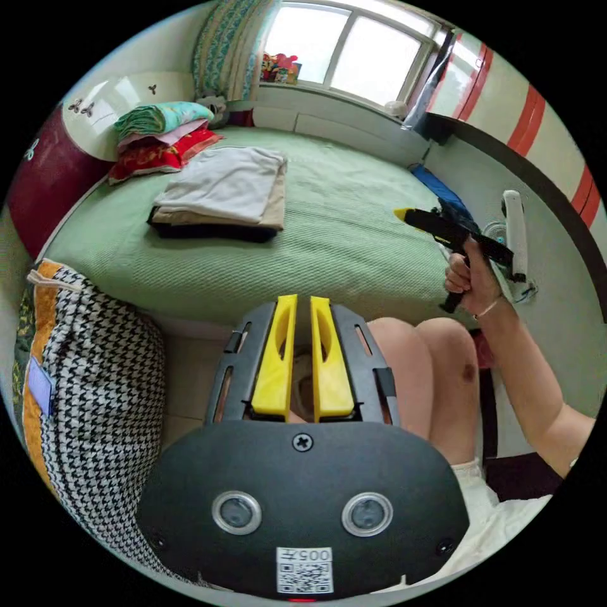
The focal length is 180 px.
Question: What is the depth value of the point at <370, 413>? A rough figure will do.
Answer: about 6 cm

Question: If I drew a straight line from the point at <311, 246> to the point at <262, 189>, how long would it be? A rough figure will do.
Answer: about 18 cm

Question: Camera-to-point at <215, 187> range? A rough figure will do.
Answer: about 30 cm

